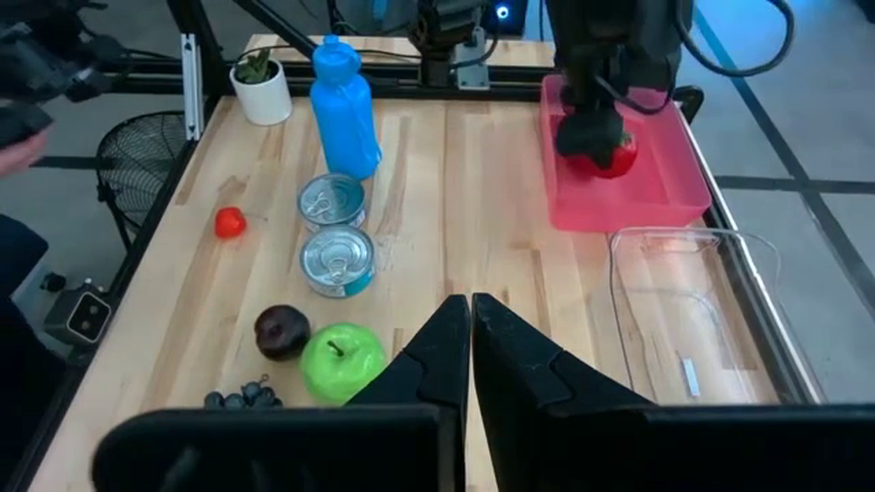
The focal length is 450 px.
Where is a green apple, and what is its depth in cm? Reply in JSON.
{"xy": [345, 356], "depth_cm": 40.8}
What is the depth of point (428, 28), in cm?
62.5
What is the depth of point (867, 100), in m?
2.12
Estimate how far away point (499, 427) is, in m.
0.09
